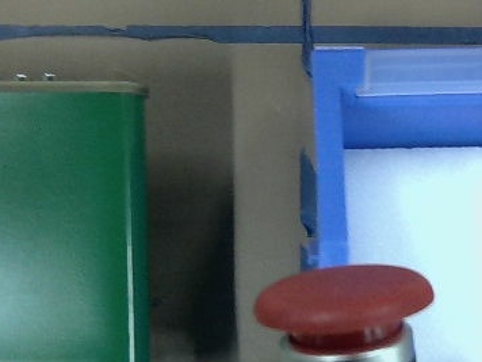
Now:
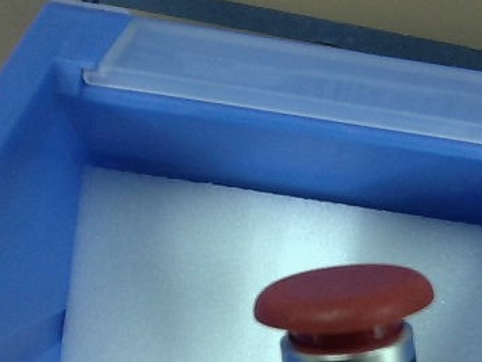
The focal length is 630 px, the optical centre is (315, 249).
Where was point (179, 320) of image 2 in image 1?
[409, 238]
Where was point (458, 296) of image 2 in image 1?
out of view
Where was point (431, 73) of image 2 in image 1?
out of view
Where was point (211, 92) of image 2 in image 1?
[431, 88]
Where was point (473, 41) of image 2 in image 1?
out of view
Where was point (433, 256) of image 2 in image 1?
out of view
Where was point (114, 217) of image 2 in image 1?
[360, 179]
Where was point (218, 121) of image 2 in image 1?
[436, 104]
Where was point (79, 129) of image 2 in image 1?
[345, 125]
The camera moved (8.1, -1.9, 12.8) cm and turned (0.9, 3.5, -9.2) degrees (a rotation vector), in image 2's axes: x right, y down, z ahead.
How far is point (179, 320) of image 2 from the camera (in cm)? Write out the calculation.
Same point in image 1: (409, 238)
Lens distortion: small
Corrected for the turn = (409, 238) rotated by (-0.9, -3.5, 9.2) degrees = (370, 260)
Parallax in x = 370 - 179 = 191 px
Pixels from centre = 370 - 315 = 55 px
Depth = (focal length * move right - pixels from centre * move ahead) / parallax = (630 * 8.1 - 55 * 12.8) / 191 = (5103 - 704) / 191 = 4399 / 191 = 23.0 cm
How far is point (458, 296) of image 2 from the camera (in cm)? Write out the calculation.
Same point in image 1: out of view, so can't triangulate
Estimated depth: about 23.4 cm
